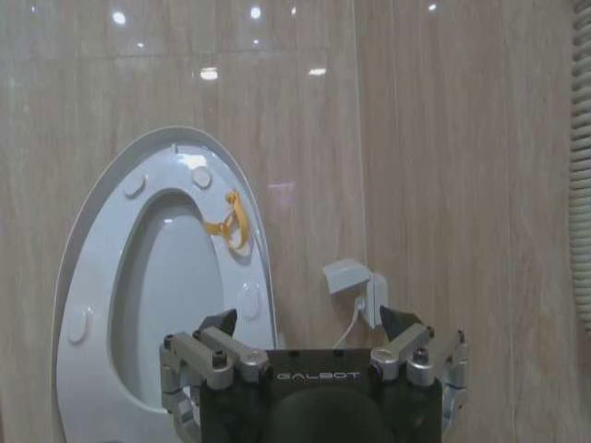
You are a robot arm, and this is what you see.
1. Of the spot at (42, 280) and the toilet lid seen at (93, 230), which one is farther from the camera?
the spot at (42, 280)
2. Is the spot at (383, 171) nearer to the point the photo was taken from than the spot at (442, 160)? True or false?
false
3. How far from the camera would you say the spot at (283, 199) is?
approximately 34.2 inches
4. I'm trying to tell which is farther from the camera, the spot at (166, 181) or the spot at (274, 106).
the spot at (274, 106)
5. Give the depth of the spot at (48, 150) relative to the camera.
approximately 31.5 inches
